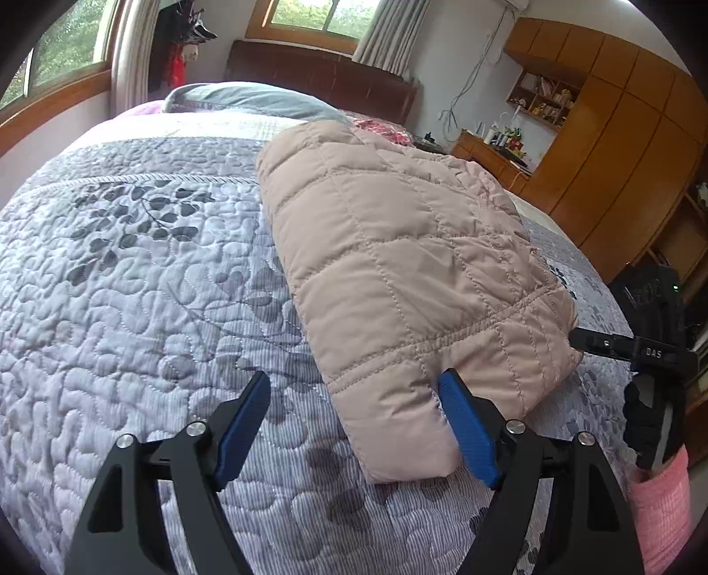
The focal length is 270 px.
What's the camera's distance to the spot at (x=402, y=247)? approximately 135 mm
In this picture, how far from the camera is the spot at (x=407, y=312)? approximately 117 mm
Camera distance of the spot at (x=404, y=467)? approximately 97 mm
Range to the spot at (x=163, y=293)? approximately 156 mm
Could you work out the distance between the spot at (x=407, y=312) and the spot at (x=386, y=103)? approximately 2711 mm
Out of the spot at (x=540, y=127) and the spot at (x=135, y=255), which one is the farther away? the spot at (x=540, y=127)
